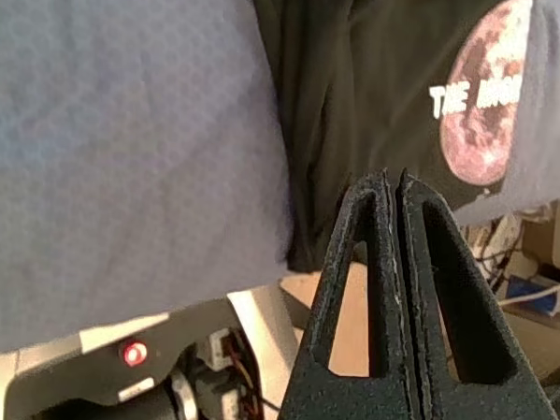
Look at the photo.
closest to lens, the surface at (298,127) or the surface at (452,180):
the surface at (298,127)
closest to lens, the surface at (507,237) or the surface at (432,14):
the surface at (432,14)
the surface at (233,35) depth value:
28.4 centimetres
